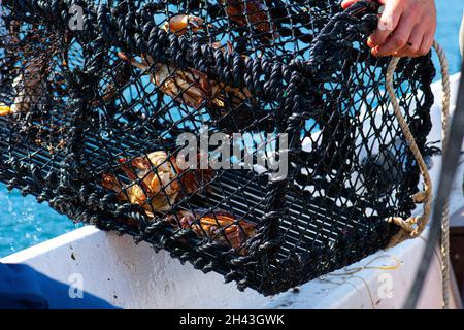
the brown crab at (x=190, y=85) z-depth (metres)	1.49
